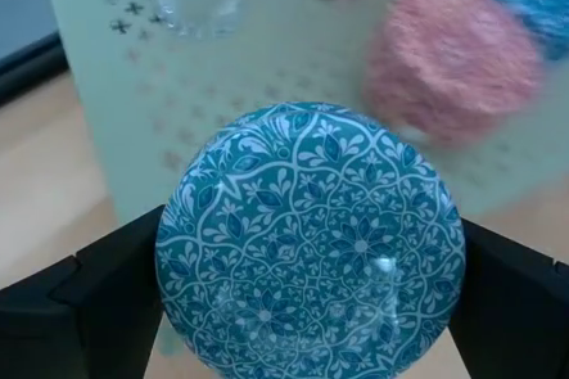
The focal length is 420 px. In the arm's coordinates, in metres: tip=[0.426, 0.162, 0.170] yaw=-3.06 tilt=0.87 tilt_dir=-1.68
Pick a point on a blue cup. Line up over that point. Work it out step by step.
Blue cup: at (310, 242)
Going straight down, the gripper lands at: (297, 224)
Gap right in the picture ≈ -0.006 m (as if seen from straight overhead; perspective puts the point's pixel right of the landing spot)
Gap up in the picture ≈ -0.013 m
Picture right, in the arm's axes = (cos(yaw), sin(yaw)) = (cos(-3.06), sin(-3.06)) = (-0.997, -0.082)
Picture up, in the arm's axes = (-sin(yaw), cos(yaw)) = (0.082, -0.997)
Move = gap right * picture right + gap up * picture up = -0.006 * (-0.997, -0.082) + (-0.013) * (0.082, -0.997) = (0.005, 0.013) m
New position = tip + move = (0.426, 0.162) + (0.005, 0.013) = (0.431, 0.175) m
Distance to move = sqrt(0.005^2 + 0.013^2) = 0.014 m
Lined up already (within 0.02 m)? 0.014 < 0.02, so yes
